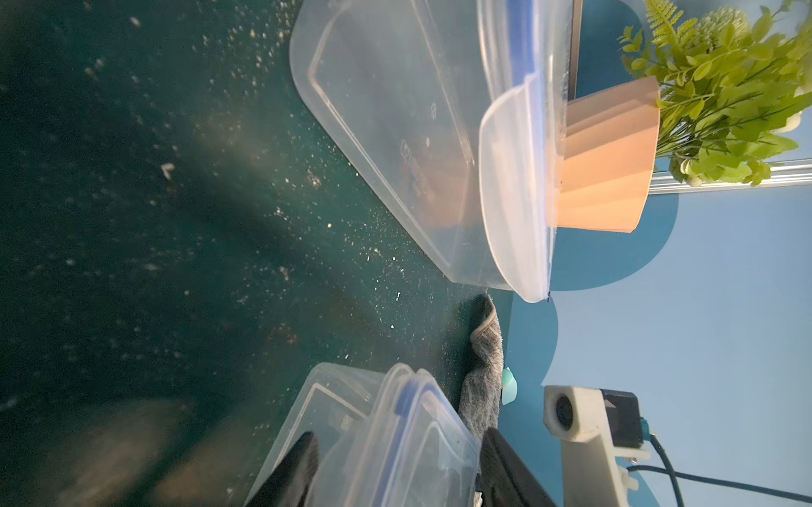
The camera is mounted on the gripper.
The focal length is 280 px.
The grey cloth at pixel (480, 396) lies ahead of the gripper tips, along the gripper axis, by 0.165 m.
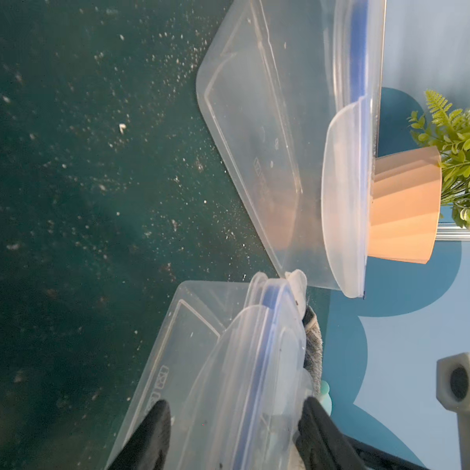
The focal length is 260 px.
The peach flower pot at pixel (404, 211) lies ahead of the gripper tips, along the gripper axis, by 0.341 m.
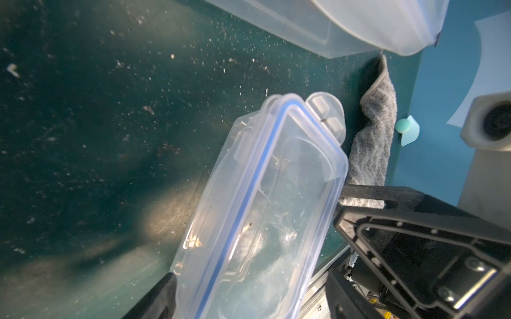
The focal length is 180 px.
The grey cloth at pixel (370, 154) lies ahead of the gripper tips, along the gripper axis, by 0.188 m.
